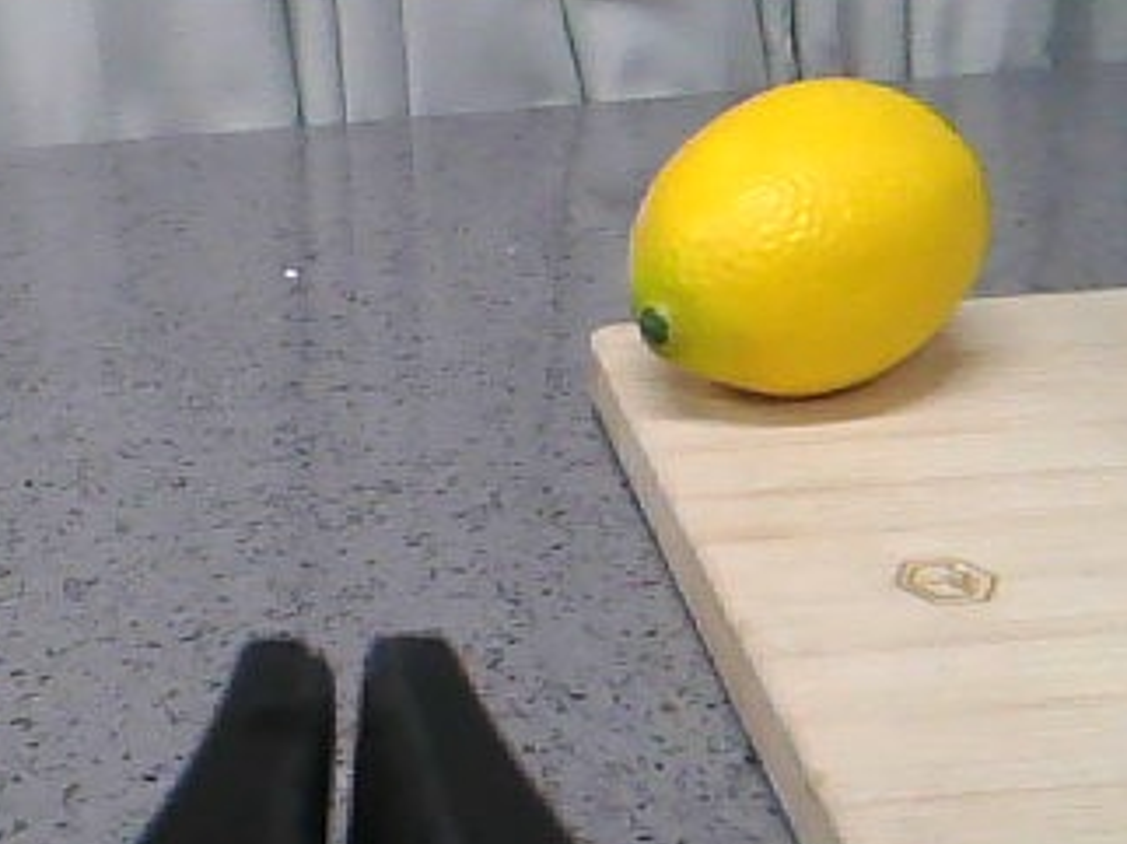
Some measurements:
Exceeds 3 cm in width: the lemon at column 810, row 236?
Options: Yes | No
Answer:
Yes
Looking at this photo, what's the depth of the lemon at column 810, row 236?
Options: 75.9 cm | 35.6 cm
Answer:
35.6 cm
